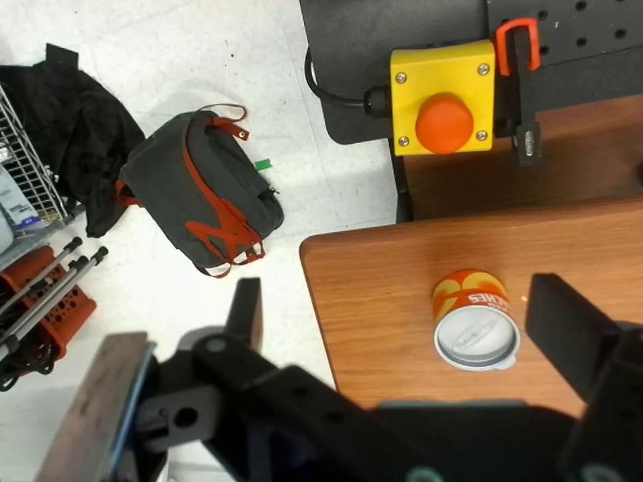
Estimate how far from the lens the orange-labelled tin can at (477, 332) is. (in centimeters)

approximately 41.0 centimeters

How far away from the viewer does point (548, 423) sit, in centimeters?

approximately 9.2 centimeters

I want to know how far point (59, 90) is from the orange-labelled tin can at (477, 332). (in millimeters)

approximately 1313 millimeters

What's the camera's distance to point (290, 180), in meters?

approximately 1.372 meters

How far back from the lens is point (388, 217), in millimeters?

approximately 1373 millimeters

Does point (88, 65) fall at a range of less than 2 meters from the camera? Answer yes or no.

yes

